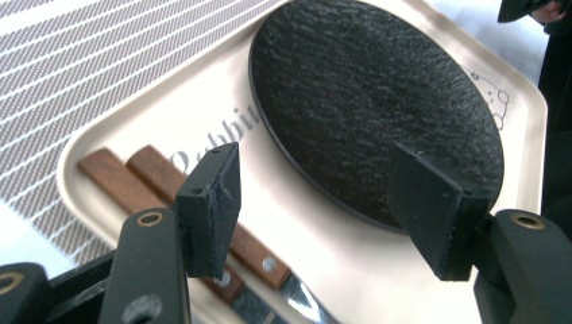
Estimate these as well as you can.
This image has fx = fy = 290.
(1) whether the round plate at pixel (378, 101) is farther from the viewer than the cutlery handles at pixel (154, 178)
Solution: yes
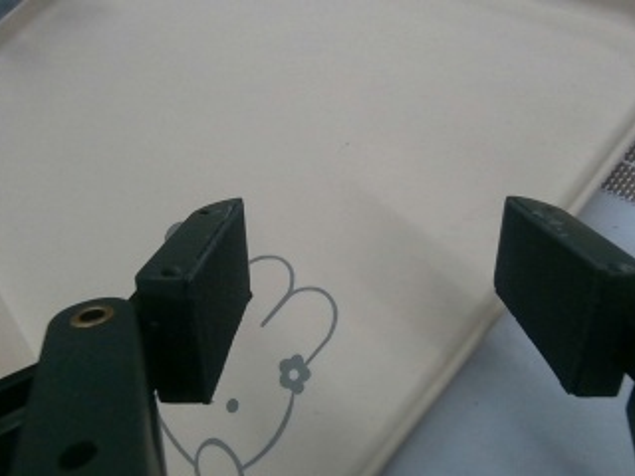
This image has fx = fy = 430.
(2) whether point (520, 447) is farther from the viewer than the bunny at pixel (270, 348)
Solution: no
